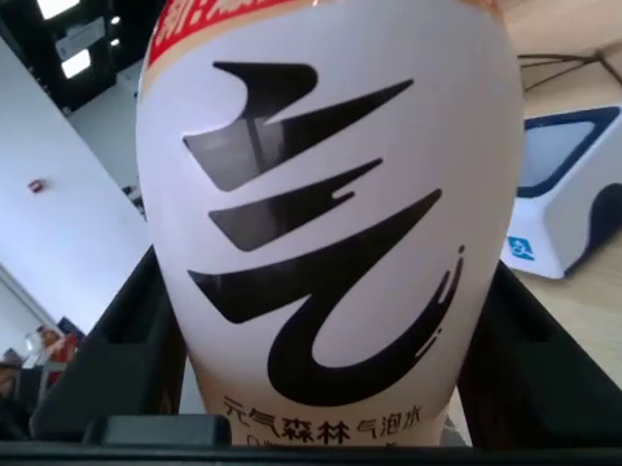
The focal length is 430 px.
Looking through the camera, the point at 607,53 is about 58.0 centimetres away.
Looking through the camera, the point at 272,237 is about 6.3 centimetres away.
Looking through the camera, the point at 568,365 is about 7.7 centimetres away.
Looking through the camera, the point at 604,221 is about 29.8 centimetres away.
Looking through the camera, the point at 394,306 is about 6.9 centimetres away.
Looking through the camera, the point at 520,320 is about 9.0 centimetres away.
